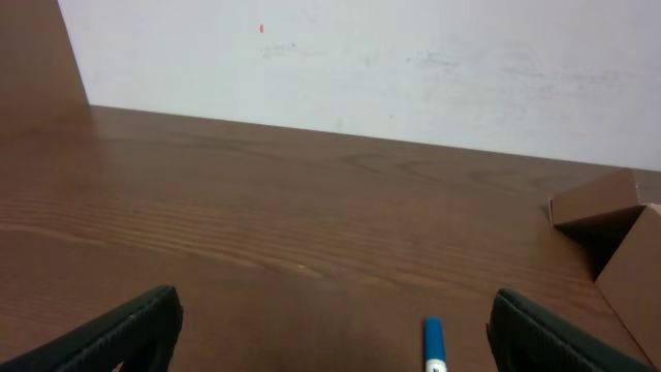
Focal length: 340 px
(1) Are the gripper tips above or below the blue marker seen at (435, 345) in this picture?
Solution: above
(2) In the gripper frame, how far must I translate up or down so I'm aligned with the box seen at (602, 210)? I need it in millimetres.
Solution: down by 101
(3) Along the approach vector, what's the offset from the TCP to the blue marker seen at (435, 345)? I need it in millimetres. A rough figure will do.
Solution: 108
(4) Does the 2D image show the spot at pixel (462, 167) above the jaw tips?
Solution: yes
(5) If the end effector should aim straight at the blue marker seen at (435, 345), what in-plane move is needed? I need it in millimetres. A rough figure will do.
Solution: right by 80, down by 153
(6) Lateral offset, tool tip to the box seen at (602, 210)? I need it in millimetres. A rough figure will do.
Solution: right by 279
